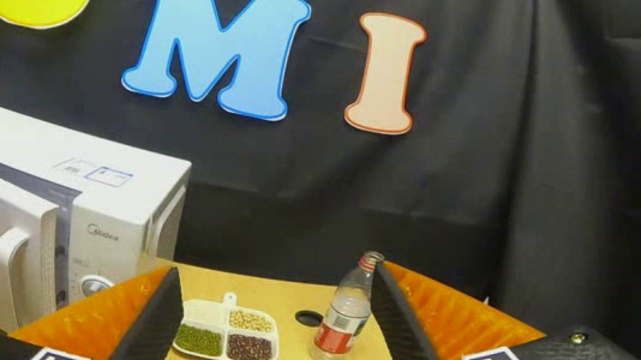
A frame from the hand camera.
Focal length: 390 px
Where in the image can you see a microwave? -> [48, 211]
Estimate the camera's range to the point at [246, 247]. [cm] No need to be exact. Write numbers in words. -> Eighty-two centimetres.
How far is the point at [477, 355] away from the point at [401, 41] (cm)? No need to be exact. Write numbers in words. -> Eighty-two centimetres.
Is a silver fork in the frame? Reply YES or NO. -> NO.
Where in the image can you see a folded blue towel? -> No folded blue towel in view.
